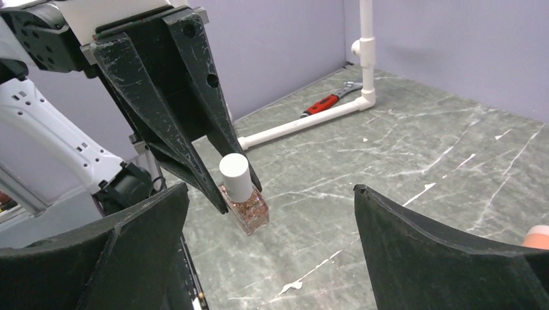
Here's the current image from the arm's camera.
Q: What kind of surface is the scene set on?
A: A grey, marble-patterned surface
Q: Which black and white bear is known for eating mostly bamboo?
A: The giant panda is known for eating mostly bamboo.
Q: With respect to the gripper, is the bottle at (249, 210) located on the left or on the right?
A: I'm going with left.
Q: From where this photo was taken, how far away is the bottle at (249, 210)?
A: The camera is 17 cm from the bottle at (249, 210).
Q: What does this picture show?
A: A robot arm with black jaws holds a small white-capped object above a grey marbled surface, with white pipes and a red-handled tool in the background.
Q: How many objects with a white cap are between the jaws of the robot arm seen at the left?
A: One
